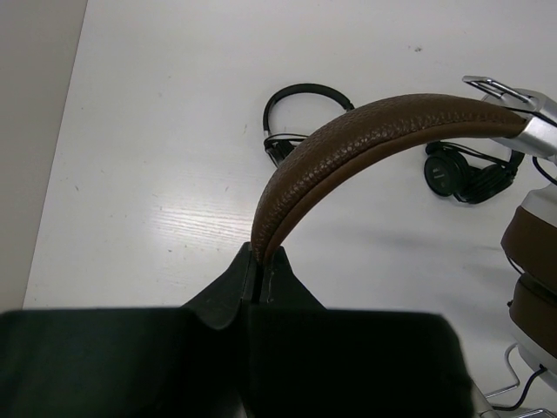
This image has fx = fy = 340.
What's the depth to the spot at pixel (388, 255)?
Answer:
Approx. 21.0 in.
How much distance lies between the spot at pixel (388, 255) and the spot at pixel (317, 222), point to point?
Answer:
Approx. 4.8 in.
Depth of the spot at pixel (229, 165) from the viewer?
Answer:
Approx. 21.6 in.
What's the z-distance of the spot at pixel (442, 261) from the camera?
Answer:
Approx. 20.9 in.
